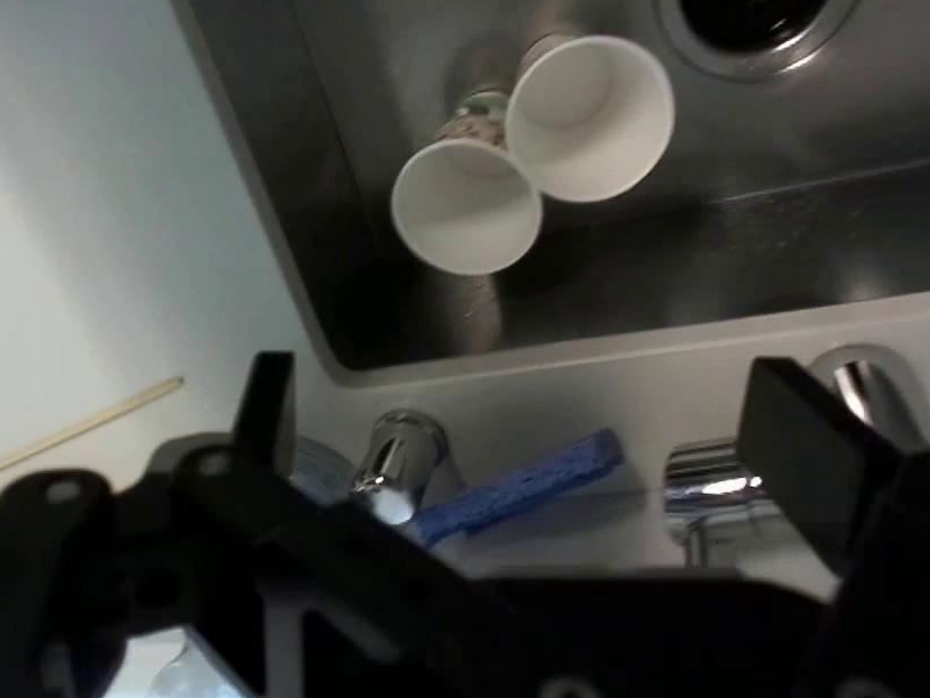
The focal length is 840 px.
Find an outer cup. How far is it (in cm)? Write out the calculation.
Position in the image: (467, 199)
Edge pixels: (392, 217), (520, 171)
Size in the image = sqrt((520 - 392)^2 + (217 - 171)^2) = 136 px
Actual size ≈ 8.0 cm
Distance from the camera = focal length * actual size / size in the image = 840 * 8.0 / 136 = 49.4 cm
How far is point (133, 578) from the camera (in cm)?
11.2
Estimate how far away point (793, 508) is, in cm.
14.2
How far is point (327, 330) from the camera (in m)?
0.52
